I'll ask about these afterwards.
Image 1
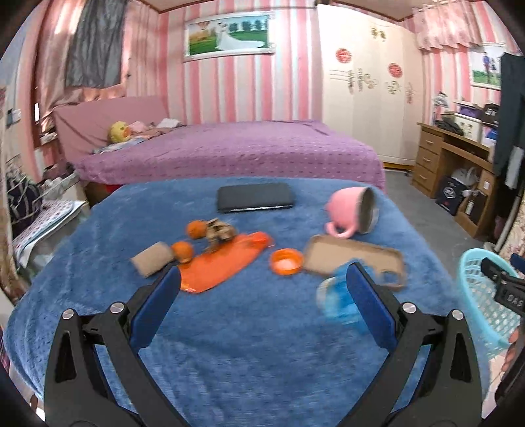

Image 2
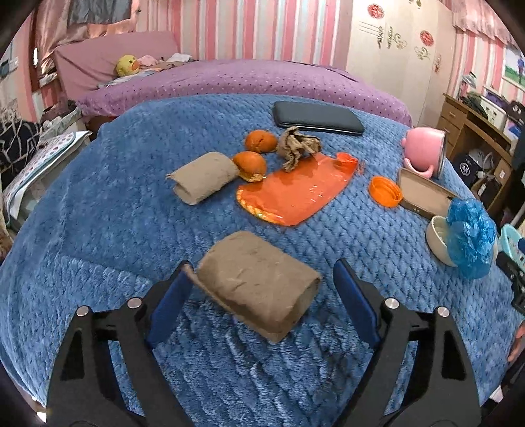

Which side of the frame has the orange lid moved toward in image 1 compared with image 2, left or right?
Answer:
left
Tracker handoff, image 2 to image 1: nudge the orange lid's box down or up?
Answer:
down
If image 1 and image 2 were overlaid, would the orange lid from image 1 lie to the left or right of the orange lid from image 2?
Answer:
left
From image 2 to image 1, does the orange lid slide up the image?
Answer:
no
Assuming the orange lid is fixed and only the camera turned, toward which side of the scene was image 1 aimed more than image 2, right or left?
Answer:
right
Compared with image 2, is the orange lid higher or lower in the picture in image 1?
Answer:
lower
